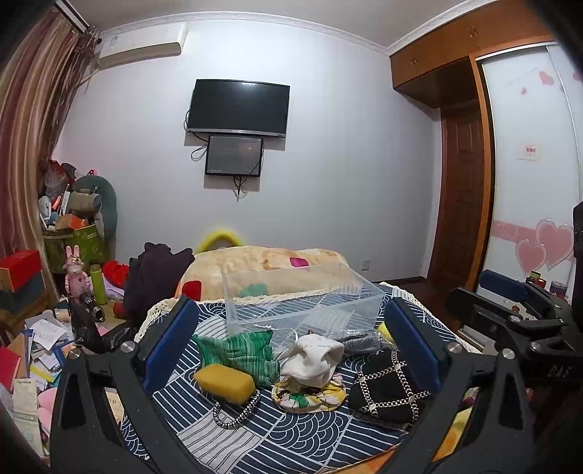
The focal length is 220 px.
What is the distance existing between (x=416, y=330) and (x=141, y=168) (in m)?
1.84

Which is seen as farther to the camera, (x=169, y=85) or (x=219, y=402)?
(x=169, y=85)

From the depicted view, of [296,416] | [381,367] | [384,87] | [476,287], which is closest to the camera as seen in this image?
[296,416]

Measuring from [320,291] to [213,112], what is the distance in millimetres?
1482

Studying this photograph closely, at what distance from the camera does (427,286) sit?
2135 millimetres

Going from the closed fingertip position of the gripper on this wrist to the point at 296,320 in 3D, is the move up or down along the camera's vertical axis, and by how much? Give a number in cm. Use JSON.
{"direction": "down", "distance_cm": 8.1}

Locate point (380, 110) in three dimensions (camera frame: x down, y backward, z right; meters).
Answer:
(-1.178, -1.754, 0.834)

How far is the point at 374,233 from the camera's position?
1.99 m

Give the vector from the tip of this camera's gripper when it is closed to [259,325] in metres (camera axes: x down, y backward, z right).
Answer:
(0.082, -0.143, -0.042)

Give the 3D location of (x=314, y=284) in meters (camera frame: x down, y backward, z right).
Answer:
(0.106, -0.478, 0.049)

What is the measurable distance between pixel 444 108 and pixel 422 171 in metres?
0.86

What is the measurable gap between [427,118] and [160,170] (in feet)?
8.79

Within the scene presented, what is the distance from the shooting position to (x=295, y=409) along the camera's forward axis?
20.0cm

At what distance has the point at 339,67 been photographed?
1573 mm

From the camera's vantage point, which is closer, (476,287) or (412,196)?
(476,287)

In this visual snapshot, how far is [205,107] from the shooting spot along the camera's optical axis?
4.413 feet

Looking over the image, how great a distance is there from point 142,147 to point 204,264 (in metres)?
1.23

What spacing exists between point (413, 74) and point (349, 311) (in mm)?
2180

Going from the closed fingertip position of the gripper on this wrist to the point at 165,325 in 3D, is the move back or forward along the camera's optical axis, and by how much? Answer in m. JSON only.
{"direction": "back", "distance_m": 0.050}

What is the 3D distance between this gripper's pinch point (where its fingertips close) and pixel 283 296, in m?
0.34

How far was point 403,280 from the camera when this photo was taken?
2225 millimetres

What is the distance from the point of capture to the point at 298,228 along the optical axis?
1.79m

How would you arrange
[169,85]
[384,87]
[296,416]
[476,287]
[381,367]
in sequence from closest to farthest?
[296,416]
[381,367]
[476,287]
[169,85]
[384,87]

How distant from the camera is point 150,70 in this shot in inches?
46.36

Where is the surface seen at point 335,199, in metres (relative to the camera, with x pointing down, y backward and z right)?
(-0.303, -1.816, 0.356)

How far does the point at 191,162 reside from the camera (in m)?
1.47

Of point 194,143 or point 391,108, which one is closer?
point 194,143
